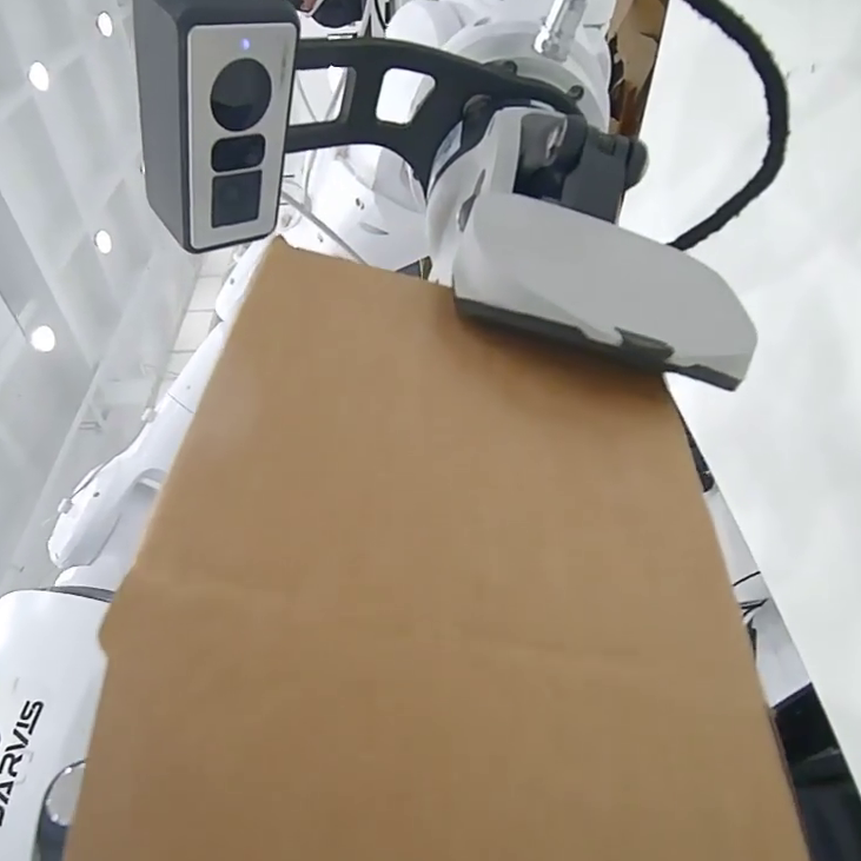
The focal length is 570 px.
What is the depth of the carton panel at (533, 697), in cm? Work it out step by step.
Physical size ~ 7.8 cm
Edges: (104, 621), (777, 741)
Size in pixels = sqrt((777 - 104)**2 + (741 - 621)**2) = 684 px
Distance = focal length * physical size / size in pixels = 570 * 7.8 / 684 = 6.5 cm
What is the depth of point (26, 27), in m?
4.128
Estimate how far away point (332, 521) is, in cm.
7.2
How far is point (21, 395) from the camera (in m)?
4.469
